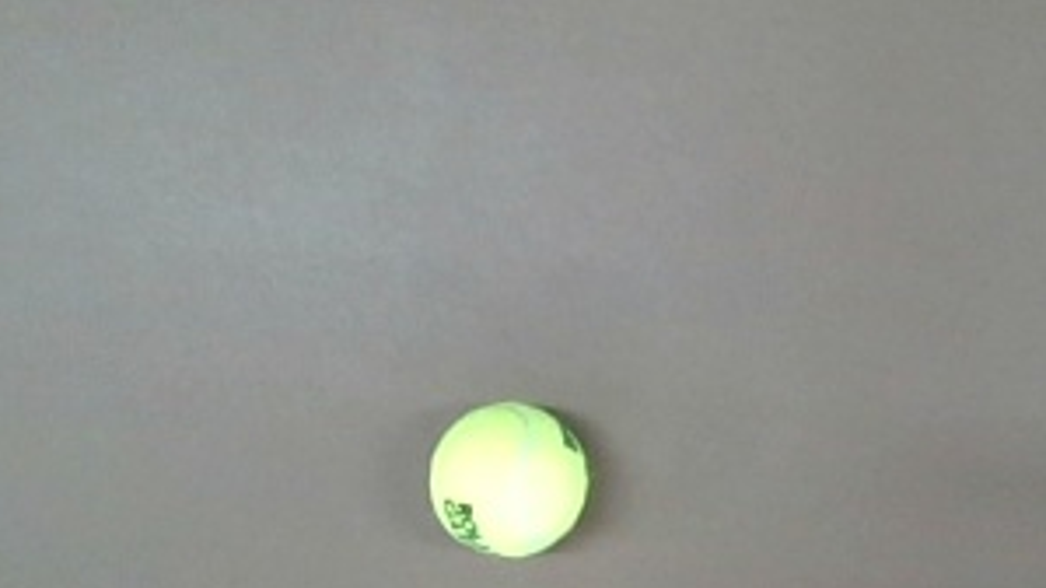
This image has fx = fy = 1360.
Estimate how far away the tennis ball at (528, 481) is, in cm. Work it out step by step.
Physical size ≈ 7.1 cm
Opposite edges: (428, 481), (592, 481)
Size in the image = 592 - 428 = 164 px
Depth = focal length × physical size / size in the image = 1360 × 7.1 / 164 = 58.9 cm
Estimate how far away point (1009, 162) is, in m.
0.619
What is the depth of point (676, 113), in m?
0.621
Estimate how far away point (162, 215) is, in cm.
63.1
